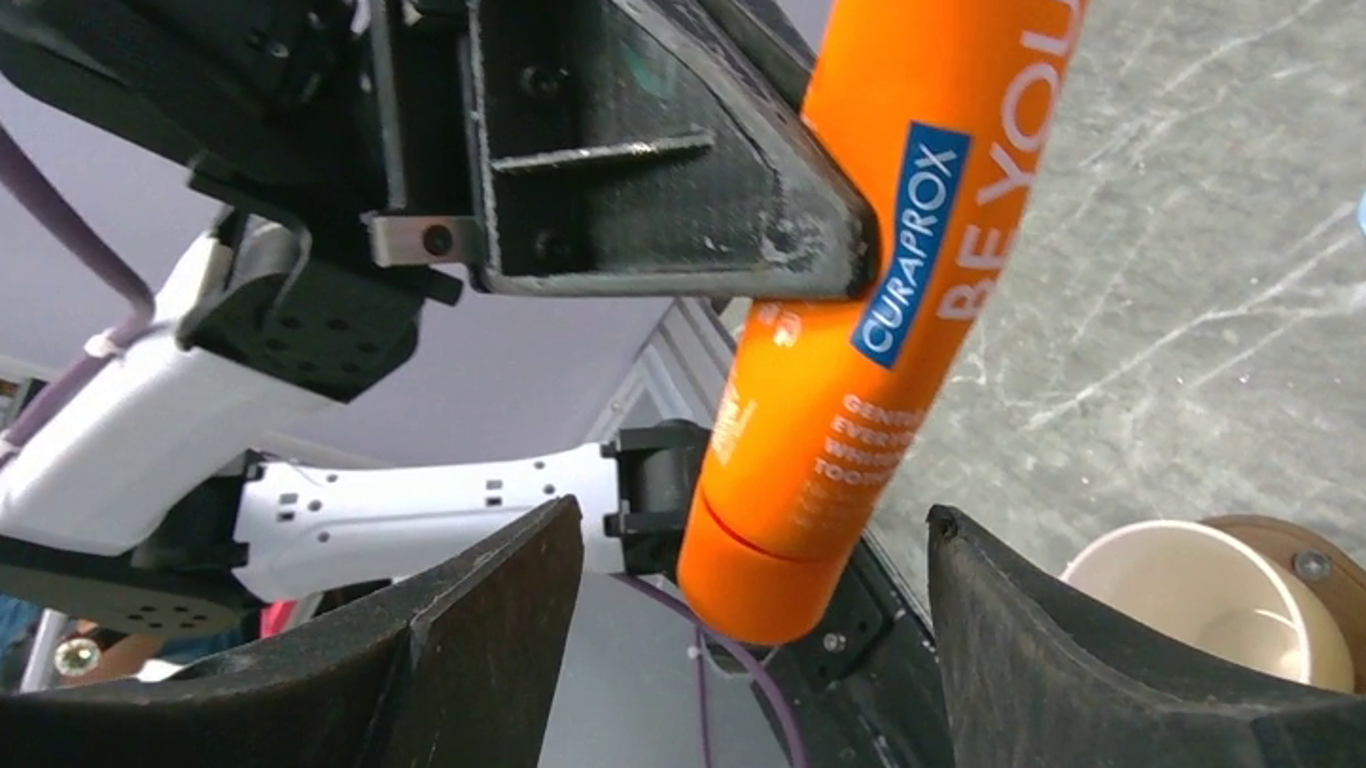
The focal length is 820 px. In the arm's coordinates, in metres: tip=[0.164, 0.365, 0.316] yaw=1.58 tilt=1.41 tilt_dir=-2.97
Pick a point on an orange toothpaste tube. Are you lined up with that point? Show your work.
Orange toothpaste tube: pixel (952, 38)
Going straight down, the gripper lands at: (749, 520)
Offset right in the image ≈ 0.073 m
Offset up in the image ≈ 0.032 m
Image right, in the arm's axes = (cos(yaw), sin(yaw)) = (cos(1.58), sin(1.58)) = (-0.009, 1.000)
Image up, in the arm's axes = (-sin(yaw), cos(yaw)) = (-1.000, -0.009)
Move = offset right * image right + offset up * image up = 0.073 * (-0.009, 1.000) + 0.032 * (-1.000, -0.009) = (-0.033, 0.073) m
Goal = tip + move = (0.164, 0.365) + (-0.033, 0.073) = (0.131, 0.438) m
Length of the move = sqrt((-0.033)^2 + 0.073^2) = 0.080 m
Lined up (within 0.02 m)? 0.080 >= 0.02, so no
